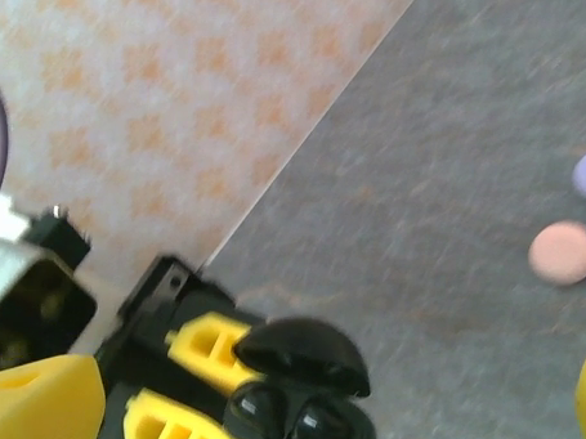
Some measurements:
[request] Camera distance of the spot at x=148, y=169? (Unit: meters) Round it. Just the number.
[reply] 0.72
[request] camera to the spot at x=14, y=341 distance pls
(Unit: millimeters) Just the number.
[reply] 165
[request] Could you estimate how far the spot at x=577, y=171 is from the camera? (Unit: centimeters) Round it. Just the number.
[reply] 39
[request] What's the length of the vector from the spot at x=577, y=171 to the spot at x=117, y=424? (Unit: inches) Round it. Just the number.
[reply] 15
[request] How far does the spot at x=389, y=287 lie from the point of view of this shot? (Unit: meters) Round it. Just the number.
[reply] 0.49
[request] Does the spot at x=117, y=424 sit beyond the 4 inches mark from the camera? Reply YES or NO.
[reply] YES.
